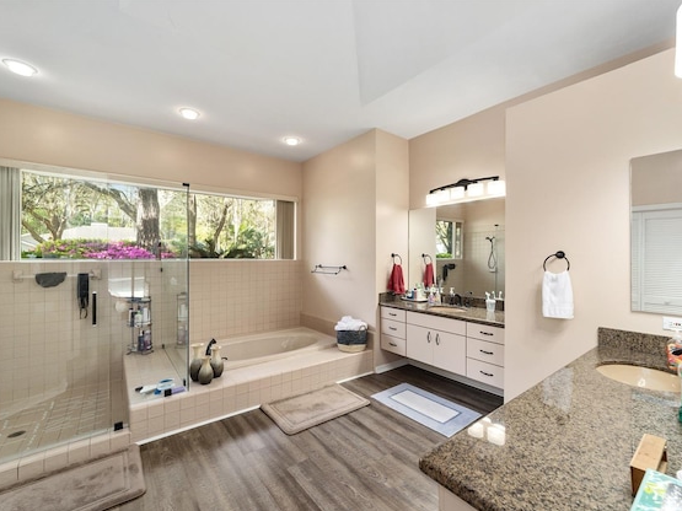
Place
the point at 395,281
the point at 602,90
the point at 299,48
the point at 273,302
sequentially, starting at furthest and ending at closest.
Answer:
the point at 273,302 → the point at 395,281 → the point at 299,48 → the point at 602,90

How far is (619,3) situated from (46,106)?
4.52 metres

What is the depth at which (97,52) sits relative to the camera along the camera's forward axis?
218 centimetres

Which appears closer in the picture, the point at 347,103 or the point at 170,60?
the point at 170,60

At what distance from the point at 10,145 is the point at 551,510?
14.2 feet

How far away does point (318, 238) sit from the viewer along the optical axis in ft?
14.2

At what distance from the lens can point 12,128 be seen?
2801 mm

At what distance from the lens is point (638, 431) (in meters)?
0.86

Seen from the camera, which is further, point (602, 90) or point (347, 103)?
point (347, 103)

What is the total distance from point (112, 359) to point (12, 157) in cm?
203

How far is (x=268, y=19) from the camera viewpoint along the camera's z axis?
1877 mm

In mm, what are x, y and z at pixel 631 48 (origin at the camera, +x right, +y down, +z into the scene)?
(2011, -1433, 2044)

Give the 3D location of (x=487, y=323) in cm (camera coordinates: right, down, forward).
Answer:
(126, 59, 255)

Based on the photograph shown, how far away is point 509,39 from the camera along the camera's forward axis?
6.50 ft

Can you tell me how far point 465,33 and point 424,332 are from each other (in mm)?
2497

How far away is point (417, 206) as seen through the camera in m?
3.70

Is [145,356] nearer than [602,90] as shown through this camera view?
No

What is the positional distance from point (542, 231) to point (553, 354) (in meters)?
0.82

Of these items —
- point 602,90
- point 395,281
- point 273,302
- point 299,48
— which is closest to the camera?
point 602,90

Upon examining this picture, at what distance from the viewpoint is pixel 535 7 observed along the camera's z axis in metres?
1.71

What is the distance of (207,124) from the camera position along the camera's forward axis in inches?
131

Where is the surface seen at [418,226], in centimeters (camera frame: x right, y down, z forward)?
(96, -36, 369)

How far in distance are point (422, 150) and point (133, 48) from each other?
2854 millimetres
